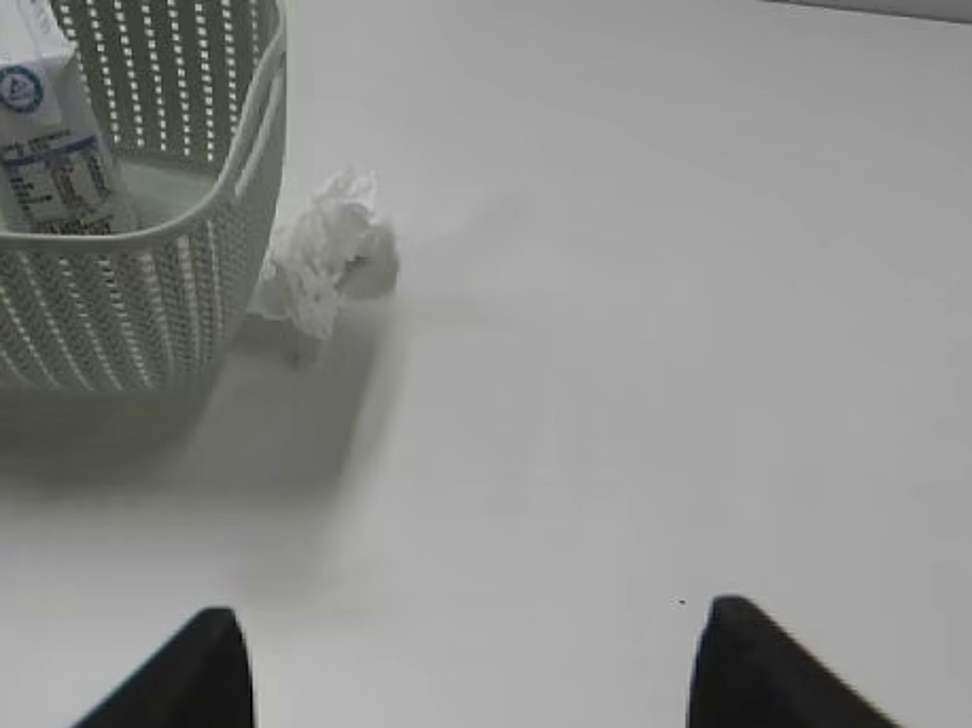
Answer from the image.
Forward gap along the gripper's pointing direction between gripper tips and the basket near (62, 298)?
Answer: ~206 mm
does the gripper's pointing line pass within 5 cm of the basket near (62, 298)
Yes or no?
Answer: no
